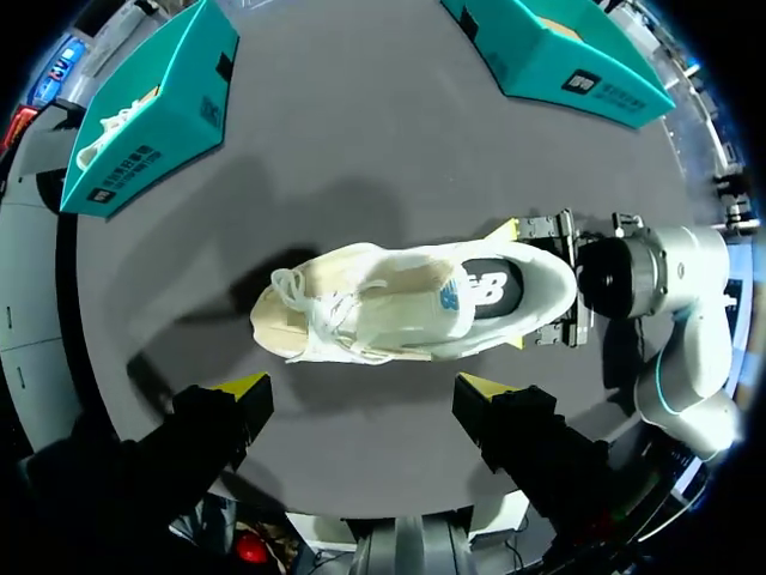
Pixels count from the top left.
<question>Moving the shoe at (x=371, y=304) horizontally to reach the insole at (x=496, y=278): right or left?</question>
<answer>right</answer>
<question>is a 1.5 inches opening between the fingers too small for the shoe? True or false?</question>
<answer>true</answer>
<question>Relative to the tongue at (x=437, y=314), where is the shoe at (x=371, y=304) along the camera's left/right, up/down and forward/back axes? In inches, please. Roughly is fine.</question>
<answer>left by 2 inches, up by 0 inches and forward by 1 inch</answer>
